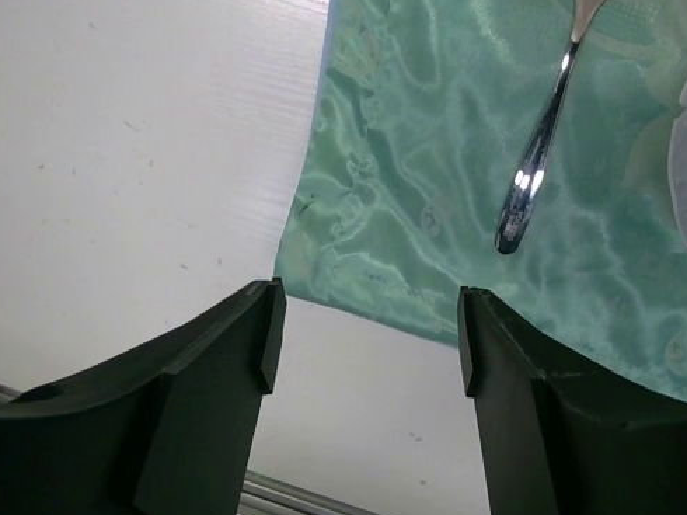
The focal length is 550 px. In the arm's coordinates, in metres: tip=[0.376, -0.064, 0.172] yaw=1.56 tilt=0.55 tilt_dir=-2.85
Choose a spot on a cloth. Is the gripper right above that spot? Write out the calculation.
Cloth: pixel (450, 27)
Spot straight below the gripper: (433, 167)
Error right in the image ≈ 0.007 m
Error up in the image ≈ 0.069 m
Image right, in the arm's axes = (cos(yaw), sin(yaw)) = (cos(1.56), sin(1.56)) = (0.011, 1.000)
Image up, in the arm's axes = (-sin(yaw), cos(yaw)) = (-1.000, 0.011)
Move = error right × image right + error up × image up = 0.007 × (0.011, 1.000) + 0.069 × (-1.000, 0.011) = (-0.069, 0.008) m
Goal = tip + move = (0.376, -0.064) + (-0.069, 0.008) = (0.307, -0.056) m
Length of the move = √((-0.069)² + 0.008²) = 0.069 m
Lined up (within 0.02 m)? 0.069 ≥ 0.02, so no
